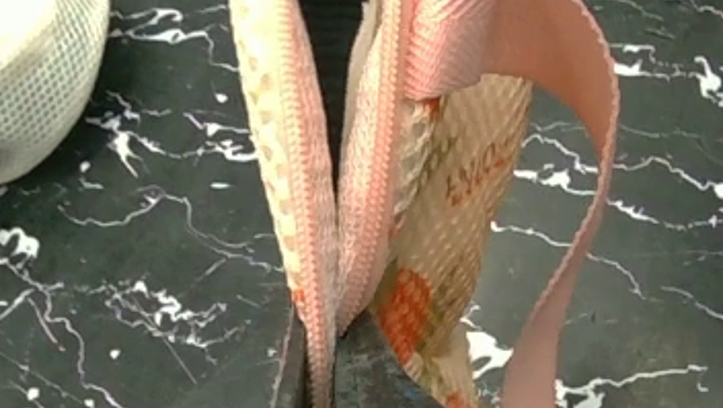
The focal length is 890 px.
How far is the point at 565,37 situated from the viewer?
15.3 cm

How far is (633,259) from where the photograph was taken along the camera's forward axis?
14.86 inches

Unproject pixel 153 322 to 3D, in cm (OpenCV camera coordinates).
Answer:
(-10.4, 6.0, 44.1)

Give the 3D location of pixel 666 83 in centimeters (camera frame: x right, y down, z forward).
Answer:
(14.0, -5.6, 41.3)

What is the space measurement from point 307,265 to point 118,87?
45.2 cm

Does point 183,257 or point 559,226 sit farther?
point 183,257

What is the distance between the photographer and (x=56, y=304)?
0.47m

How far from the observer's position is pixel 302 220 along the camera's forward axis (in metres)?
0.11

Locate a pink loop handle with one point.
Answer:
(545, 105)

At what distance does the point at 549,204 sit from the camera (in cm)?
40.2

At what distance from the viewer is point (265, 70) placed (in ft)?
0.38

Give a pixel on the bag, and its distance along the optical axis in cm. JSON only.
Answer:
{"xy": [442, 60], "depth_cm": 12.4}

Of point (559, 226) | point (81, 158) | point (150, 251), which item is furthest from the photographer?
point (81, 158)

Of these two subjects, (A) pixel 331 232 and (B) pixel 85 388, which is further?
(B) pixel 85 388

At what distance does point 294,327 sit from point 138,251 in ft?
1.18

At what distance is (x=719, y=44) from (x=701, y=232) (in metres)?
0.10

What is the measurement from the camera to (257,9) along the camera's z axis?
117 millimetres

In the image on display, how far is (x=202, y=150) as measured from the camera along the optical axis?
19.16 inches

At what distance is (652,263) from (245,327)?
18.6cm
